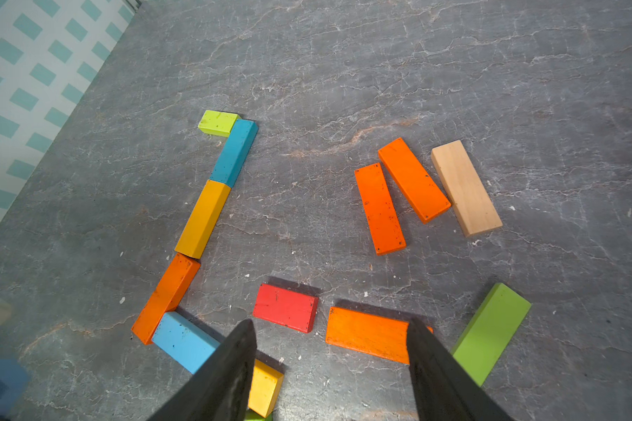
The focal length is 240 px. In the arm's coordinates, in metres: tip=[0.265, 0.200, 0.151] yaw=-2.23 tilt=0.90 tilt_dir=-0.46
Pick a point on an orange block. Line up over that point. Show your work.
Orange block: at (367, 335)
Where the gripper would land: (367, 326)
Gap right in the image ≈ -0.001 m
Gap up in the image ≈ -0.007 m
Image right, in the arm's axes = (cos(yaw), sin(yaw)) = (cos(-2.23), sin(-2.23)) = (-0.612, -0.790)
Image up, in the arm's axes = (-sin(yaw), cos(yaw)) = (0.790, -0.612)
Move = gap right · image right + gap up · image up = -0.001 · (-0.612, -0.790) + (-0.007) · (0.790, -0.612) = (-0.005, 0.005) m
Target = tip + move = (0.265, 0.200) + (-0.005, 0.005) = (0.260, 0.205) m
Distance to move = √((-0.005)² + 0.005²) = 0.007 m
Already lined up (within 0.02 m)? 0.007 < 0.02, so yes
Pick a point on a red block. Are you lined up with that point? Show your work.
Red block: at (284, 307)
Where the gripper would land: (367, 326)
Gap right in the image ≈ -0.080 m
Gap up in the image ≈ 0.014 m
Image right, in the arm's axes = (cos(yaw), sin(yaw)) = (cos(-2.23), sin(-2.23)) = (-0.612, -0.790)
Image up, in the arm's axes = (-sin(yaw), cos(yaw)) = (0.790, -0.612)
Move = gap right · image right + gap up · image up = -0.080 · (-0.612, -0.790) + 0.014 · (0.790, -0.612) = (0.060, 0.055) m
Target = tip + move = (0.265, 0.200) + (0.060, 0.055) = (0.325, 0.255) m
Distance to move = √(0.060² + 0.055²) = 0.081 m
Lined up (within 0.02 m)? 0.081 ≥ 0.02, so no
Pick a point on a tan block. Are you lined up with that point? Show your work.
Tan block: at (464, 187)
Where the gripper would land: (367, 326)
Gap right in the image ≈ 0.100 m
Gap up in the image ≈ 0.116 m
Image right, in the arm's axes = (cos(yaw), sin(yaw)) = (cos(-2.23), sin(-2.23)) = (-0.612, -0.790)
Image up, in the arm's axes = (-sin(yaw), cos(yaw)) = (0.790, -0.612)
Move = gap right · image right + gap up · image up = 0.100 · (-0.612, -0.790) + 0.116 · (0.790, -0.612) = (0.030, -0.150) m
Target = tip + move = (0.265, 0.200) + (0.030, -0.150) = (0.295, 0.050) m
Distance to move = √(0.030² + (-0.150)²) = 0.153 m
Lined up (within 0.02 m)? 0.153 ≥ 0.02, so no
